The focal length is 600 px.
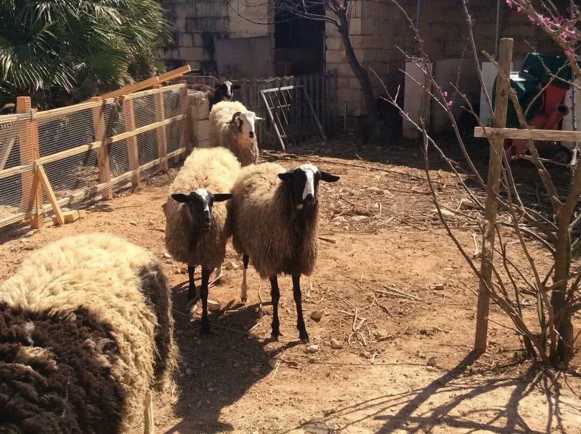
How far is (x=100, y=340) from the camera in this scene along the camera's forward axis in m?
3.39

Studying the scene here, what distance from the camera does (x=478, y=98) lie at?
16.9 metres

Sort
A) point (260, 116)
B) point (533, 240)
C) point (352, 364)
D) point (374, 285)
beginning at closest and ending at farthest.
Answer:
1. point (352, 364)
2. point (374, 285)
3. point (533, 240)
4. point (260, 116)

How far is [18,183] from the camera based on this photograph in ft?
27.1

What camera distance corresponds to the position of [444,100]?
4719mm

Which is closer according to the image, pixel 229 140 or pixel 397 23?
pixel 229 140

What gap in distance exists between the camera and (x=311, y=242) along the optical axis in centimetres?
611

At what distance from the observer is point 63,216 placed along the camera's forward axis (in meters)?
8.97

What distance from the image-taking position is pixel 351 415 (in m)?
4.59

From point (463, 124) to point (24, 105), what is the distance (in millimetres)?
11188

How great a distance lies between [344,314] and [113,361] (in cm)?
347

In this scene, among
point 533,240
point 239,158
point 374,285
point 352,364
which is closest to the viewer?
point 352,364

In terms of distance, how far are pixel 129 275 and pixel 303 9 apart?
635 inches

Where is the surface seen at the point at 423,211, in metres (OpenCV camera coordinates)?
(2.15, -0.09, 9.70)

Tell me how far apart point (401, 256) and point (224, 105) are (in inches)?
200

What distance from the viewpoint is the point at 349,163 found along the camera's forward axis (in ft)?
43.5

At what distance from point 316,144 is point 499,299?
11.0 meters

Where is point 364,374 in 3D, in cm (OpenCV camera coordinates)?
(65, 139, 531)

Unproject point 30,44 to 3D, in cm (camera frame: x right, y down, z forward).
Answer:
(-457, -303, 1059)

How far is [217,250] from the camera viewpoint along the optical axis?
6.33 m

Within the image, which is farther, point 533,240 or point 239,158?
point 239,158

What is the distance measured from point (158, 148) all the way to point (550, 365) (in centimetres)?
899

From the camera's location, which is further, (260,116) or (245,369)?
(260,116)
